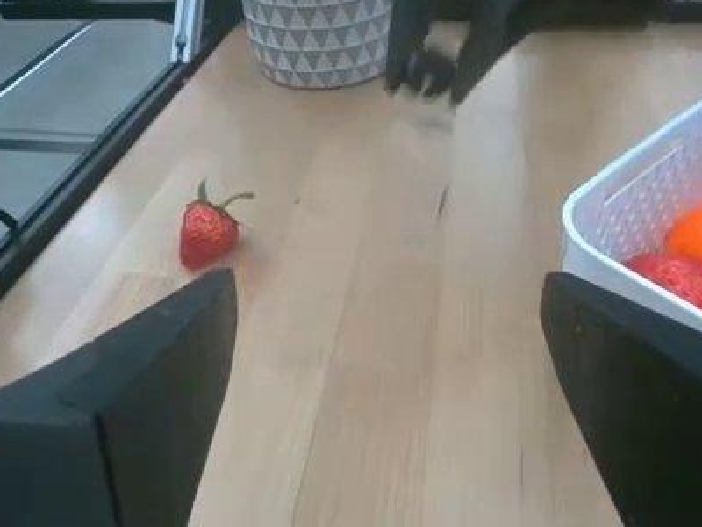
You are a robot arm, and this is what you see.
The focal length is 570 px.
- Along the approach direction, how far is the strawberry near [206, 229] past the fingertips?
- Approx. 18.7 centimetres.
- Teleop check — nudging the hand 20 centimetres forward, would it still be short of the tupperware near [662, 183]? True or false?
- False.
- How far apart sideways are the gripper tips and the strawberry near [206, 229], and in what direction?
- Left 8.4 centimetres.
- Please say if the tupperware near [662, 183] is on the left or right of the tool.
- Right.
